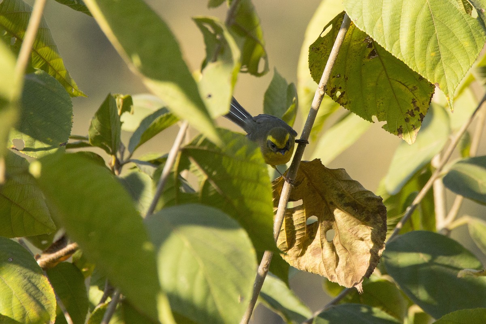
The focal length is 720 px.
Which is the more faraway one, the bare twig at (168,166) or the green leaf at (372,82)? green leaf
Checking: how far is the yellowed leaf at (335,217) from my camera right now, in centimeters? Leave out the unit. 69
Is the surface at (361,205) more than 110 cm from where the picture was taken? no
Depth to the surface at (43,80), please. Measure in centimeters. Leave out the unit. 67
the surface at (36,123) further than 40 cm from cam yes
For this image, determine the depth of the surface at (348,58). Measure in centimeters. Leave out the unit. 73
